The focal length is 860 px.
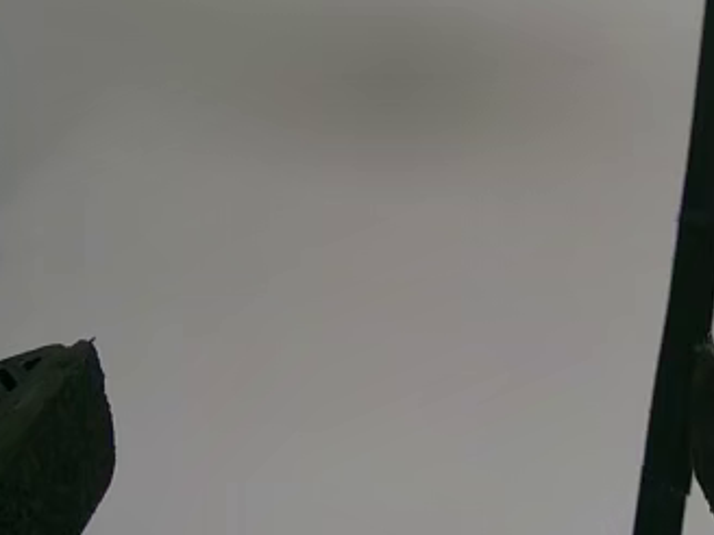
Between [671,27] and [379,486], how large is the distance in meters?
0.227

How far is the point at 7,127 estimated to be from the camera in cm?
39.0

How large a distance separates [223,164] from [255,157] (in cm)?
1.4

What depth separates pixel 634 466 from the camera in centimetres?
31.3

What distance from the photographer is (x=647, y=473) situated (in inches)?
12.29

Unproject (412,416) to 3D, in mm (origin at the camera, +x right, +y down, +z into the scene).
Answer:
(22, 58, 331)

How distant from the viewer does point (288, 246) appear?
1.170ft

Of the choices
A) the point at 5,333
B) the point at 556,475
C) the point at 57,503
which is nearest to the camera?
the point at 57,503

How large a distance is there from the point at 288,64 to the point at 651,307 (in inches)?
7.26

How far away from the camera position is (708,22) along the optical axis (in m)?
0.353

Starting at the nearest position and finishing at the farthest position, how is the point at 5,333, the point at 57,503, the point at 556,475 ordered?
1. the point at 57,503
2. the point at 556,475
3. the point at 5,333

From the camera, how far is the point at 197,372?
0.349 metres

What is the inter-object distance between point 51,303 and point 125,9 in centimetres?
13.4

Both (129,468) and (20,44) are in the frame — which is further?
(20,44)

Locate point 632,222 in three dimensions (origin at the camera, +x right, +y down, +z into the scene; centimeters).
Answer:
(11.1, -1.8, 33.7)

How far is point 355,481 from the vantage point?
1.077 feet

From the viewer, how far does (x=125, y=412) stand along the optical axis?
350 mm

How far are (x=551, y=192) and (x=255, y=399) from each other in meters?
0.145

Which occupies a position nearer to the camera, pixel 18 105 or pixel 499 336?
pixel 499 336

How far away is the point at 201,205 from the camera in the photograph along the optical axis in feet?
1.203

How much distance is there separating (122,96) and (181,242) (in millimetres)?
72

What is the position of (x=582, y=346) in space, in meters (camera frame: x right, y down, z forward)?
(0.088, 0.031, 0.328)

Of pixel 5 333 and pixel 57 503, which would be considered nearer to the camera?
pixel 57 503
